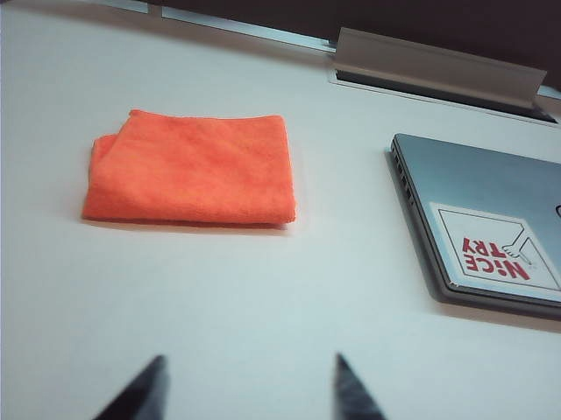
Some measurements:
1. Where does the orange rag lie, in inches, relative to the point between the gripper's closed fingertips? Use camera axes x right, y down, z forward.
[-3.5, -2.9, 9.3]
2. Locate the laptop relative to the gripper fingertips. Express the answer as x, y, z in inches on the camera axes x right, y down, z forward.
[7.4, -1.7, 10.6]
